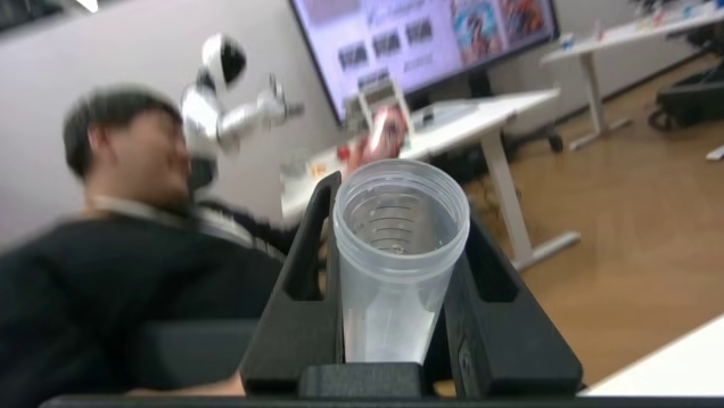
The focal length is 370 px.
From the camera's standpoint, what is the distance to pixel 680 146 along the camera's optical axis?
2142mm

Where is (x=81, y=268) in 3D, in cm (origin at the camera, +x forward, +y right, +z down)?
(53.5, -41.8, 9.6)

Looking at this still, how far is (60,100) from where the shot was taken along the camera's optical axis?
8.216 ft

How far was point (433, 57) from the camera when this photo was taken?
265.9 cm

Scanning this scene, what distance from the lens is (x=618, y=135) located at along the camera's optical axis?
2645 millimetres

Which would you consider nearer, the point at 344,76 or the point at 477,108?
the point at 477,108

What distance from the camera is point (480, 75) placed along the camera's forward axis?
2885mm

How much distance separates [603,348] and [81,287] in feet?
4.495

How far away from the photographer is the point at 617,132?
8.780ft

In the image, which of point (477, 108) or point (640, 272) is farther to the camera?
point (477, 108)

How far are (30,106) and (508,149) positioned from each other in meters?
3.532

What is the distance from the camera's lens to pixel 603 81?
3.486 meters

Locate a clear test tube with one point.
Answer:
(391, 278)

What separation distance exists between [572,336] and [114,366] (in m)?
1.303

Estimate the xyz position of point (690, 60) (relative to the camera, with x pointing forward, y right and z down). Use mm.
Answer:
(3600, 3193, -1390)

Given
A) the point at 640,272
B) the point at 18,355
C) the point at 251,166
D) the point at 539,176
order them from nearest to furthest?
the point at 18,355
the point at 640,272
the point at 539,176
the point at 251,166

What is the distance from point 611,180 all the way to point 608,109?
5.065 ft

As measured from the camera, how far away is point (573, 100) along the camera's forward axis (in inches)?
134.32
